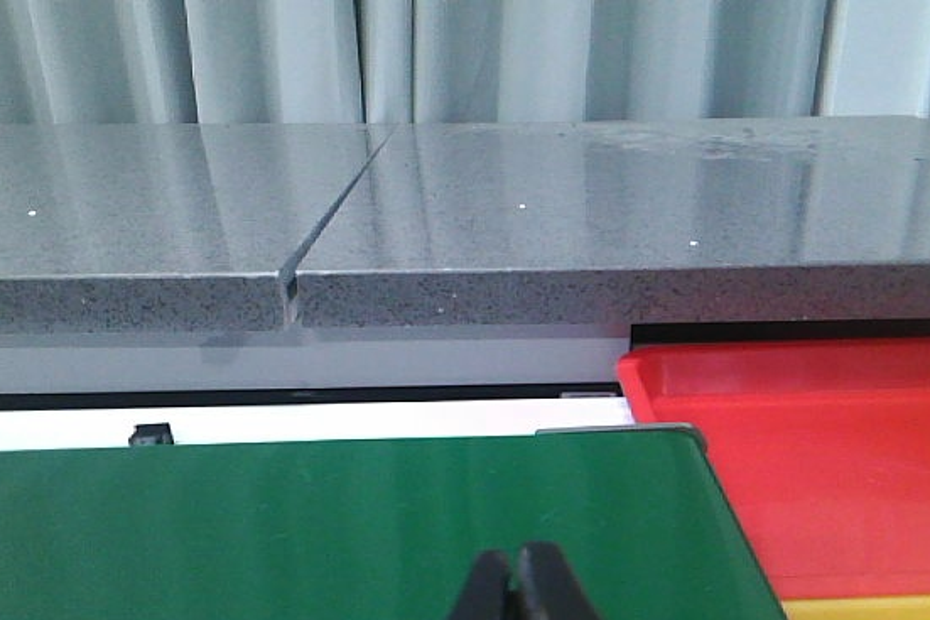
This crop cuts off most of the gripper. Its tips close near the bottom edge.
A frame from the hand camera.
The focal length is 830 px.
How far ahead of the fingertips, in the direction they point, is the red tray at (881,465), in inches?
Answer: 13.5 in
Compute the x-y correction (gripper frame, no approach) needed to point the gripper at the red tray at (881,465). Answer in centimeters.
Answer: right 21.1 cm and down 14.3 cm
